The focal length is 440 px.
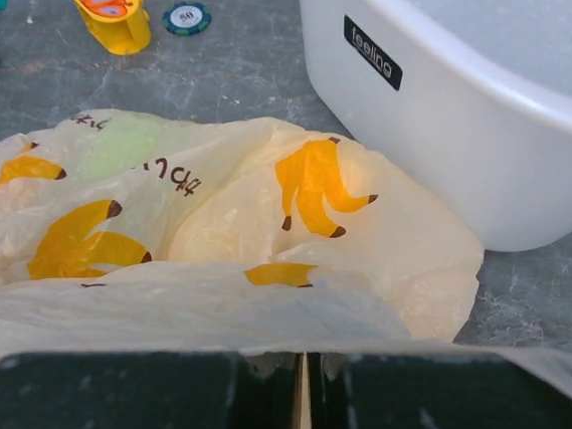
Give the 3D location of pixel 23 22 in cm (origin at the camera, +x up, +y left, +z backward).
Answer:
(16.0, 21.8, -37.6)

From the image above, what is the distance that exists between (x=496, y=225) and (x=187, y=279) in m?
0.159

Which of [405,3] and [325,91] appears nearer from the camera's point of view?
[405,3]

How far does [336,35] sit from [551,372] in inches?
8.96

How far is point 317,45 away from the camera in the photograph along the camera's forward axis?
26.7 centimetres

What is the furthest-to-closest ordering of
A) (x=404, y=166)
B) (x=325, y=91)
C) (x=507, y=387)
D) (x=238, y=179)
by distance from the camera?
(x=325, y=91), (x=404, y=166), (x=238, y=179), (x=507, y=387)

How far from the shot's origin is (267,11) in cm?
37.4

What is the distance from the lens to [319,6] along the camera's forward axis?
233 millimetres

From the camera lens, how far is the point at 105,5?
1.100ft

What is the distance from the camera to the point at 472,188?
0.676 feet

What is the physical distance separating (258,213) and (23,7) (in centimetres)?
32.8

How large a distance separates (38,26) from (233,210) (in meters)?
0.288

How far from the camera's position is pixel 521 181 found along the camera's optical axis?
179mm

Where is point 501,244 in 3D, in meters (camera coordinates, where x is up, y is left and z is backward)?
(-0.017, -0.124, -0.242)

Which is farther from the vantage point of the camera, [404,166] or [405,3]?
[404,166]

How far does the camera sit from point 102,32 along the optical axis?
1.123ft

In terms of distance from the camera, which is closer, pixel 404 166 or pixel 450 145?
pixel 450 145

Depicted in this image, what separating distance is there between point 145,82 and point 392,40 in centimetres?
21.7

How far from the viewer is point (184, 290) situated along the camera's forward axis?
16.3 centimetres

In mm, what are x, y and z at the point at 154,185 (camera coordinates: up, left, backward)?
(13, 61, -205)

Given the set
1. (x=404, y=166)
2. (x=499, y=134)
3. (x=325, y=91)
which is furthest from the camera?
(x=325, y=91)

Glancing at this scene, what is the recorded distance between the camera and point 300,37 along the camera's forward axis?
1.176ft

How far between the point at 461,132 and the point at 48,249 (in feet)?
0.612
